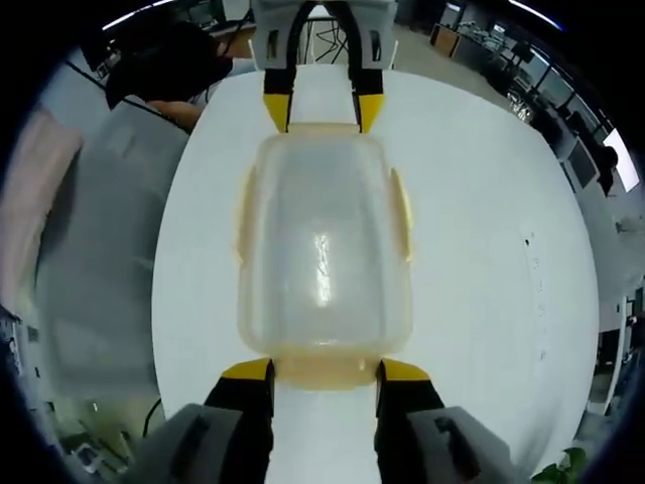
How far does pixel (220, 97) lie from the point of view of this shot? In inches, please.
approximately 12.7 inches
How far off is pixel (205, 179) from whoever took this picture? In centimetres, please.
approximately 25.6 centimetres
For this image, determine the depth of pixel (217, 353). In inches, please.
approximately 7.7 inches
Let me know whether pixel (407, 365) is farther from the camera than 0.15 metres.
nope
